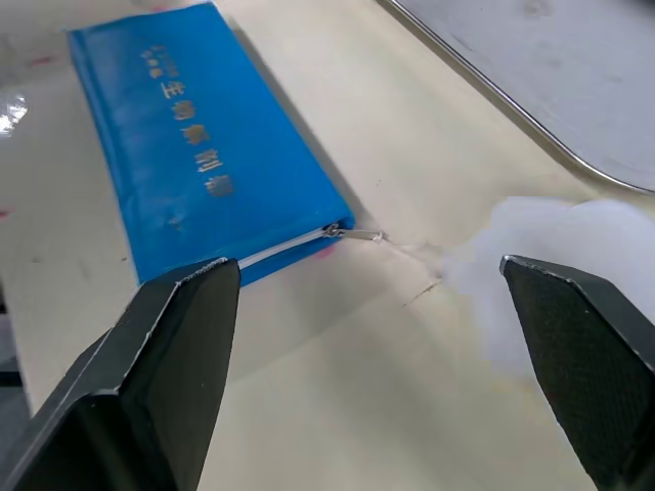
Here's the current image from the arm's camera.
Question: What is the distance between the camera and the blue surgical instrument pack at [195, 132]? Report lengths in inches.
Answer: 7.3 inches.

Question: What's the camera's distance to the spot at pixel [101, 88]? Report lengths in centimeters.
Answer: 20.1 centimeters.

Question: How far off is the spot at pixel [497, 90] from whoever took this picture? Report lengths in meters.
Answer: 0.222 meters.

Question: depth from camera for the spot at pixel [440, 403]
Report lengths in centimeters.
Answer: 14.0 centimeters.

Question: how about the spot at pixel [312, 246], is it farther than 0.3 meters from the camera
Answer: No.

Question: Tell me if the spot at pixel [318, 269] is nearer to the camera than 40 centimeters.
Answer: Yes.

